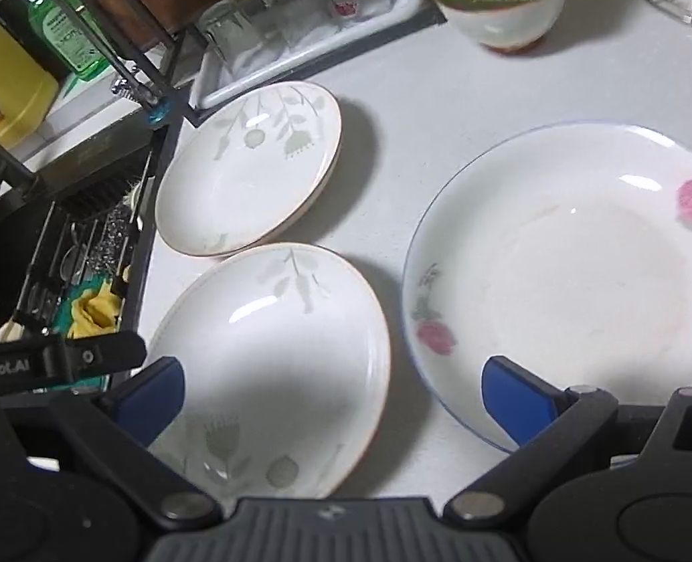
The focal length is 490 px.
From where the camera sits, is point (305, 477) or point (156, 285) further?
point (156, 285)

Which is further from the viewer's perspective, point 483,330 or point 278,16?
point 278,16

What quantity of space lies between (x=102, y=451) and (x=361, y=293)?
0.230 meters

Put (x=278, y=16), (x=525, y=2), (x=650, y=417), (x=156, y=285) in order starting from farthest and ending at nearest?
(x=278, y=16)
(x=156, y=285)
(x=525, y=2)
(x=650, y=417)

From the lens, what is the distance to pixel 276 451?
290 mm

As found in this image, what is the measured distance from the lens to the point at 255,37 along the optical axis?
492 millimetres

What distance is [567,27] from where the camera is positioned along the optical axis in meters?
0.361

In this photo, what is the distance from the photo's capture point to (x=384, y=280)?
32.5 centimetres

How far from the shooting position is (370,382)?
284mm

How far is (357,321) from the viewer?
30.1cm

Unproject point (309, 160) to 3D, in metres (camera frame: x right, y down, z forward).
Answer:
(-0.030, -0.101, 0.405)

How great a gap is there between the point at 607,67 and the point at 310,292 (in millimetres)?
289

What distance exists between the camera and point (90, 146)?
642 mm

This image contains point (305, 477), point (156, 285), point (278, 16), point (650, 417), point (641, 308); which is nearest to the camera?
point (650, 417)

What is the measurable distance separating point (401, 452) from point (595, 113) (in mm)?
268

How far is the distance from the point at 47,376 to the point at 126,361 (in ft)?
0.163

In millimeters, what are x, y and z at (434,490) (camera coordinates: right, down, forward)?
(48, 113, 248)

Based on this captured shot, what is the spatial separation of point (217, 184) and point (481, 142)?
0.790ft

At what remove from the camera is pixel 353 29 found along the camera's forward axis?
0.438 m

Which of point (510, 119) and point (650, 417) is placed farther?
point (510, 119)

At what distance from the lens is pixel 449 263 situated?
0.945ft

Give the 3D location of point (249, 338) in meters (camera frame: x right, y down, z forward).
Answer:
(-0.068, 0.041, 0.343)

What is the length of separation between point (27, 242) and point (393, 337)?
0.706 metres
